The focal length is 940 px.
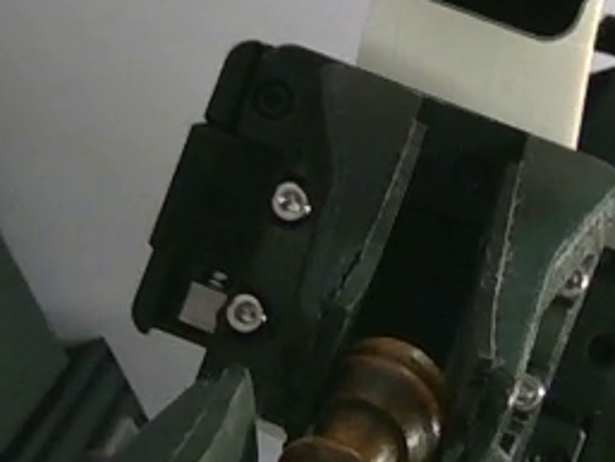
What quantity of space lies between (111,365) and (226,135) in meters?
0.62

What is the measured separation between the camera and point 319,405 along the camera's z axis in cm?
10.7

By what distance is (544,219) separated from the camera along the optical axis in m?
0.14

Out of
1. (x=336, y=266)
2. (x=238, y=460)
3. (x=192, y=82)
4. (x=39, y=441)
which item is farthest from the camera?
(x=192, y=82)

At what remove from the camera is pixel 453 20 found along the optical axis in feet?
0.60

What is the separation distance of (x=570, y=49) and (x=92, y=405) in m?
0.62

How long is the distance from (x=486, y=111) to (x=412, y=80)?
1.6 centimetres

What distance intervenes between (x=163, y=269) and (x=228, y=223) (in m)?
0.02

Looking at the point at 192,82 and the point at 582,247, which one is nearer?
the point at 582,247

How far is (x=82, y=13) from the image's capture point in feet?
2.27

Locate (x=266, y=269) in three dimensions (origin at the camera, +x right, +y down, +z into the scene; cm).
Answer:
(-0.7, 0.6, 17.1)

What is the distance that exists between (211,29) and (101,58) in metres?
0.08

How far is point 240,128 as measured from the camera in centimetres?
18.5

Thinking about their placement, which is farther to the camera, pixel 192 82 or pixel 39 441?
pixel 192 82

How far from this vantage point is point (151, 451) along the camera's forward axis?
7.7 cm

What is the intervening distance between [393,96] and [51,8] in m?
0.58

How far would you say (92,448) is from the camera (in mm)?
720

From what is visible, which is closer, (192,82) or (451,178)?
(451,178)

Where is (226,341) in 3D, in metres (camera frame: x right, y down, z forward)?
(-0.014, 0.019, 0.169)

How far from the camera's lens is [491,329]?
11.0cm

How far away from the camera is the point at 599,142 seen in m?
0.25

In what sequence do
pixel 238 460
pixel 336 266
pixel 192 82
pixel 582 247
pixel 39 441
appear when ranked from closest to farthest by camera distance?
1. pixel 238 460
2. pixel 336 266
3. pixel 582 247
4. pixel 39 441
5. pixel 192 82

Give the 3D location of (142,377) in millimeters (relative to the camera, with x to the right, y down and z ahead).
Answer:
(-130, 115, 796)
